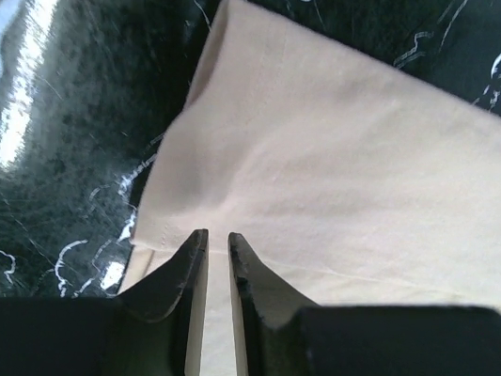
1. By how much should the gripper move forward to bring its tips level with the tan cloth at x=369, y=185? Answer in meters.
About 0.039m
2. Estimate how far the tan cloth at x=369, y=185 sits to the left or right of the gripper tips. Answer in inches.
3.0in to the right
